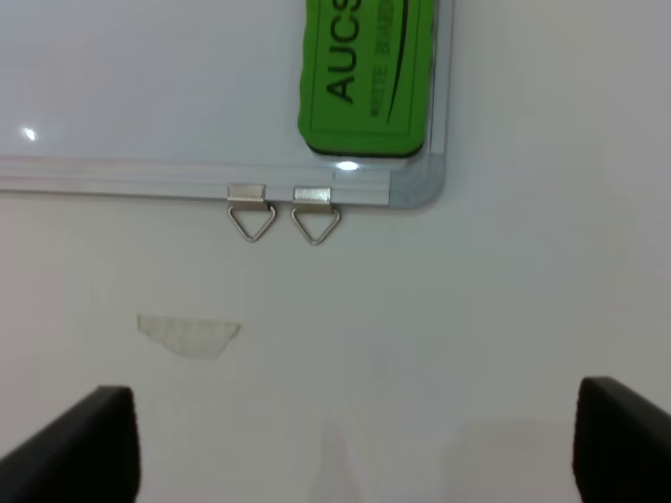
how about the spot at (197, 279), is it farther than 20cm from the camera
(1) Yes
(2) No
1
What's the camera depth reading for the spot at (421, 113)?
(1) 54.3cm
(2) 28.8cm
2
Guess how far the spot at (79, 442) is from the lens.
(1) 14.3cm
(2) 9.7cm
2
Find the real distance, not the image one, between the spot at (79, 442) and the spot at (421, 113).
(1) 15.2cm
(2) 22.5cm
2
